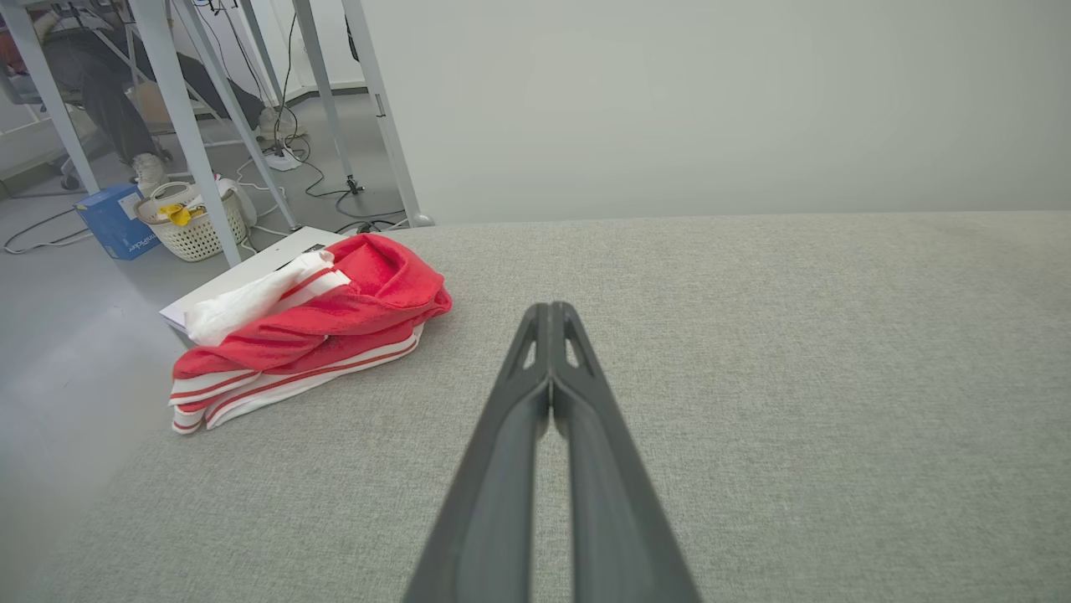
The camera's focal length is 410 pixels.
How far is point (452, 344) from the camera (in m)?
0.293
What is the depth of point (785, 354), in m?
0.256
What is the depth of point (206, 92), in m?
1.690
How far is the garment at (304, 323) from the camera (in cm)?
24.7
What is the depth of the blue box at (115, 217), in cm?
107.5
